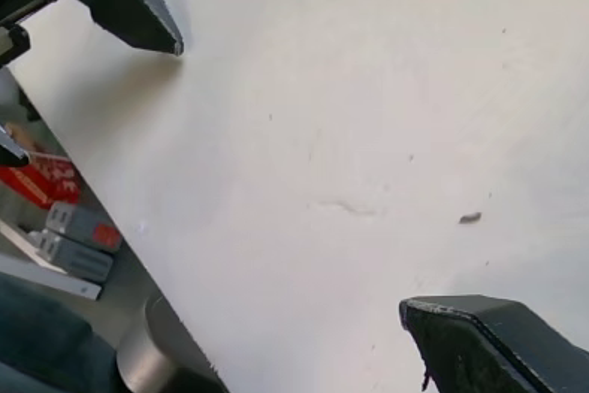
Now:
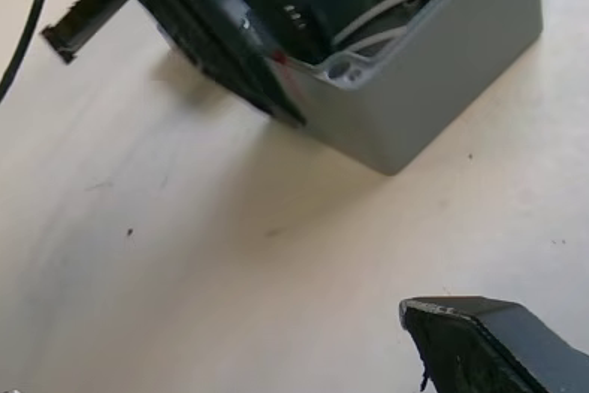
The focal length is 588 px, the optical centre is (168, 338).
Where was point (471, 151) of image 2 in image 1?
out of view
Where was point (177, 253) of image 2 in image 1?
out of view
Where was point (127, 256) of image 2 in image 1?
out of view
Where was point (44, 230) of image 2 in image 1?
out of view
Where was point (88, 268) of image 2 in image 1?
out of view
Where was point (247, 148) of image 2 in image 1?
out of view
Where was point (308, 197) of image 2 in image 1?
out of view
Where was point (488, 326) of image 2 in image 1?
on the gripper
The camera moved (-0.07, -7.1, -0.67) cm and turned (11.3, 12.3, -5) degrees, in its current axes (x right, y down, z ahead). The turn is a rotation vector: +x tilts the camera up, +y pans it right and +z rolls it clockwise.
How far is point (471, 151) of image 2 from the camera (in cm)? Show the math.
Same point in image 1: out of view, so can't triangulate
Depth by eye ≈ 16.9 cm
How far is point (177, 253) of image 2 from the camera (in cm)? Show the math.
Same point in image 1: out of view, so can't triangulate
Depth by eye ≈ 22.2 cm
